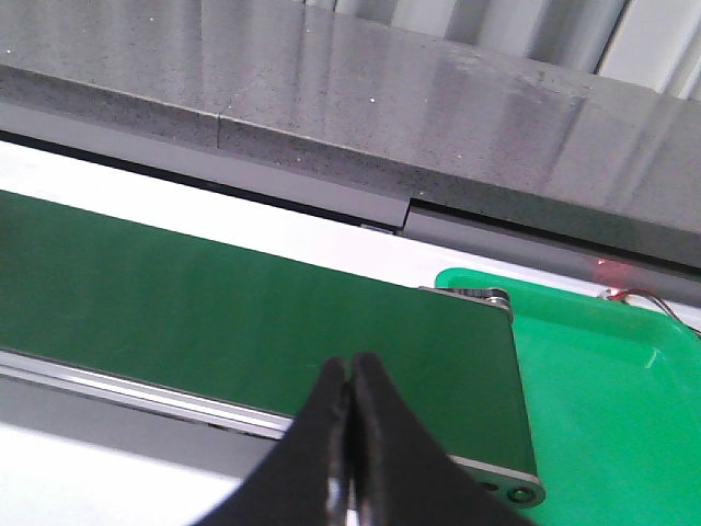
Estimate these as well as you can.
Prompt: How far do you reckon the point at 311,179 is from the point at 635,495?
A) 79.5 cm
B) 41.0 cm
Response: B

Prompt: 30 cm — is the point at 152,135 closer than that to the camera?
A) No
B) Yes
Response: A

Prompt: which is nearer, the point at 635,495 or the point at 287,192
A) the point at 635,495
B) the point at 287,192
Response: A

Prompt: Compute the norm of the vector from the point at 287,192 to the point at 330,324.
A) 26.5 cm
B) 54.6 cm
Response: A

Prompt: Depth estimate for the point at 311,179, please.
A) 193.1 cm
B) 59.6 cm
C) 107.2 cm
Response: B

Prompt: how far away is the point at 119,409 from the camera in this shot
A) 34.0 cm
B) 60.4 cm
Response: A

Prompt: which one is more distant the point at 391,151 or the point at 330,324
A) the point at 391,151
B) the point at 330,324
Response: A

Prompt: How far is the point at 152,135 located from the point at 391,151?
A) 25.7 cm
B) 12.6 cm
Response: A

